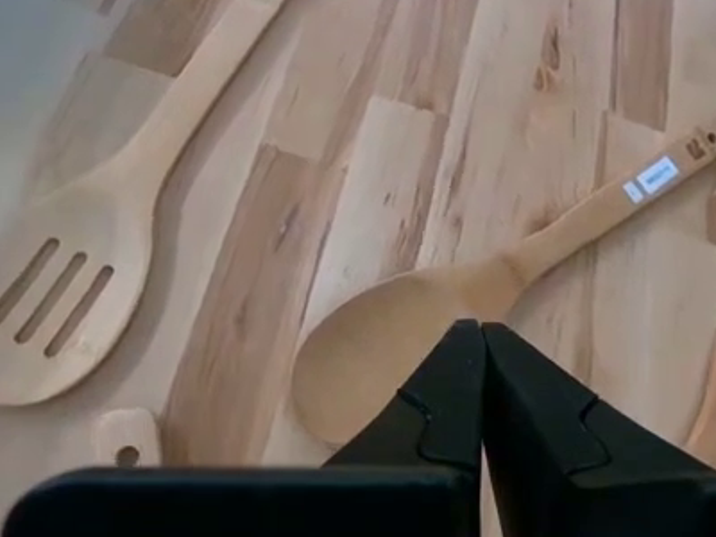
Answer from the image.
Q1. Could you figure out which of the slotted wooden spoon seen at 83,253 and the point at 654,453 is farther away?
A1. the slotted wooden spoon seen at 83,253

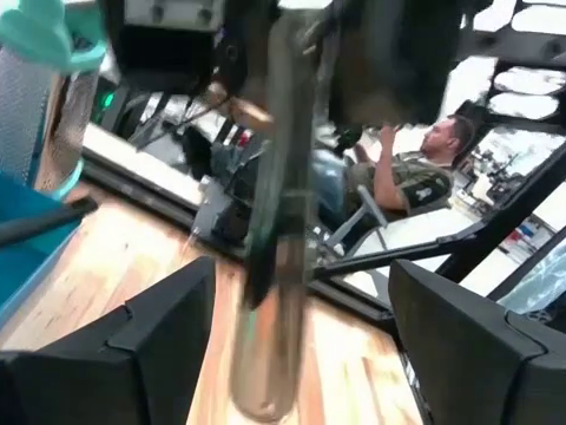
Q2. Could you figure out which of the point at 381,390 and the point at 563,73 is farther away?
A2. the point at 381,390

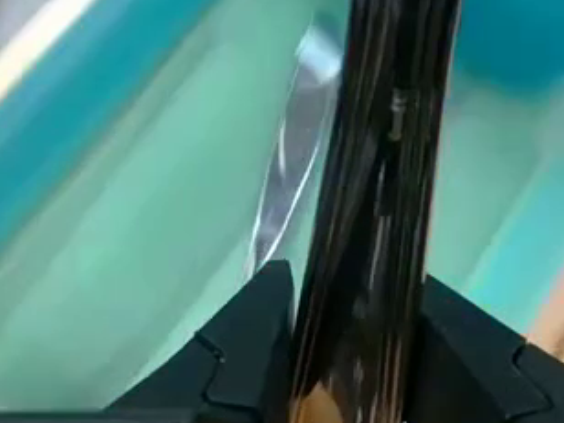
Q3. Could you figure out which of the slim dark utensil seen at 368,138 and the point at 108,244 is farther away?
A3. the point at 108,244

